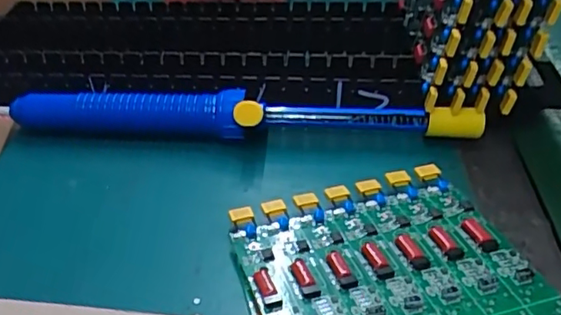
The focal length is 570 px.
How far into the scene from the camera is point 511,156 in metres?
0.36

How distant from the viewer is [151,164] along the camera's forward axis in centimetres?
36.8

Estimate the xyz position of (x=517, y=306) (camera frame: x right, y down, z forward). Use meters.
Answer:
(0.106, 0.067, 0.263)

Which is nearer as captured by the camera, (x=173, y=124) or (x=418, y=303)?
(x=418, y=303)

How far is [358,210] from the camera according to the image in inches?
12.42

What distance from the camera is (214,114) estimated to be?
376 millimetres

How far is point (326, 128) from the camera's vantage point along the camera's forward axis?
0.38 m

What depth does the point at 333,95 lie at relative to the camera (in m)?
0.40

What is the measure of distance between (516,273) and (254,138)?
0.17 meters

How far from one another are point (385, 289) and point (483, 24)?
6.96 inches

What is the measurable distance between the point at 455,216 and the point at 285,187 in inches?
3.75

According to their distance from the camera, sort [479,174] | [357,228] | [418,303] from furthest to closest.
[479,174] > [357,228] > [418,303]

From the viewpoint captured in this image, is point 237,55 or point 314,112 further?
point 237,55

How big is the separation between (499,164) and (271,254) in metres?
0.16

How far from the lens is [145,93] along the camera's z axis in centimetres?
38.2

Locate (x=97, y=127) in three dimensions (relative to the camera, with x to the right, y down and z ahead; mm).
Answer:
(-125, -21, 383)

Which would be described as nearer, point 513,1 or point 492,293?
point 492,293

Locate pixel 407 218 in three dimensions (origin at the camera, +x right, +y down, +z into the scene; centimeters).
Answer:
(6.7, 3.3, 31.1)

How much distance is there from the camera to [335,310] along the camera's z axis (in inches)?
10.25

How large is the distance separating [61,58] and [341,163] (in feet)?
0.74

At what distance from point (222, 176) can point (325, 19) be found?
0.633 feet

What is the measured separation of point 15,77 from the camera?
388 millimetres

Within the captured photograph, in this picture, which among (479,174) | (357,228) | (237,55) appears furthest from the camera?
(237,55)
